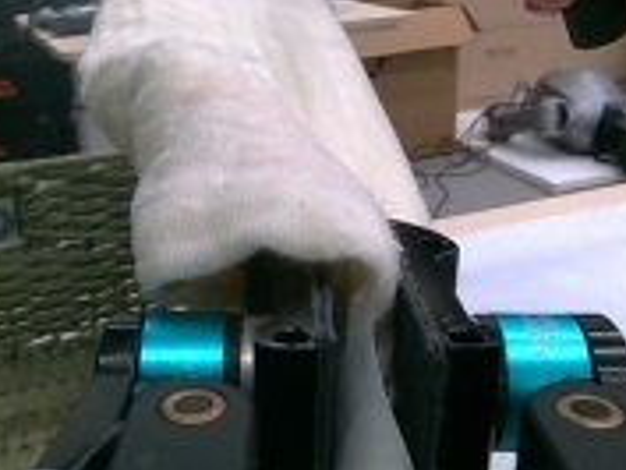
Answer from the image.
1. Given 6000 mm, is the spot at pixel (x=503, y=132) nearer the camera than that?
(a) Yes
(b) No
(a)
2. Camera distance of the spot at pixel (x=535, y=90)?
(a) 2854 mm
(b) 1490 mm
(a)
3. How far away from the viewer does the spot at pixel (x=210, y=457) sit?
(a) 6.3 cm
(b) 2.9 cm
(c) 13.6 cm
(a)
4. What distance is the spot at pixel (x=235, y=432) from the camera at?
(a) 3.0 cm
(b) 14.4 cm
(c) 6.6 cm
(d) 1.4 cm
(c)
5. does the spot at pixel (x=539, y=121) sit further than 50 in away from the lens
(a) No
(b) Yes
(b)
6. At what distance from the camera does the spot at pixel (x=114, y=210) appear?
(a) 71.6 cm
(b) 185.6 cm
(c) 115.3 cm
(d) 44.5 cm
(d)
